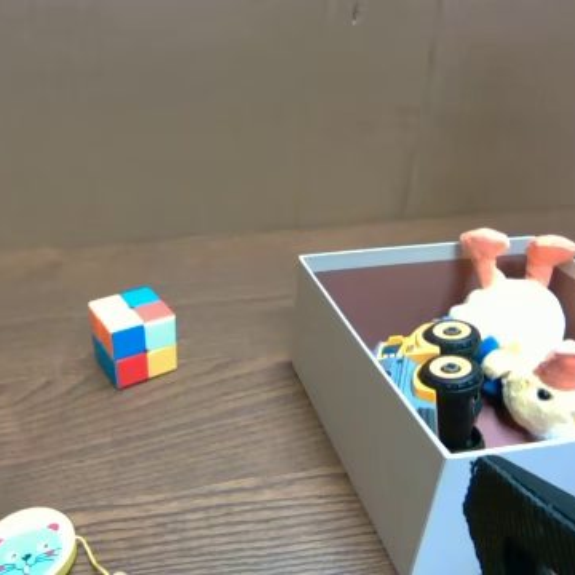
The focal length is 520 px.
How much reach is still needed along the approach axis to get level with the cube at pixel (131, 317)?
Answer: ~253 millimetres.
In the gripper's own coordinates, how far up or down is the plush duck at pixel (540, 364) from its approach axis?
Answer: Down: 113 millimetres.
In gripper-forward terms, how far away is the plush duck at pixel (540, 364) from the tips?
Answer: ~199 millimetres.
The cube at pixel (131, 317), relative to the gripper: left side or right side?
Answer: Left.
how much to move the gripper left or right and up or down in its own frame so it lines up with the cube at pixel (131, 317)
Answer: Left: 60 millimetres, then down: 109 millimetres.
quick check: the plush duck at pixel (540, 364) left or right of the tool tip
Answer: Right.
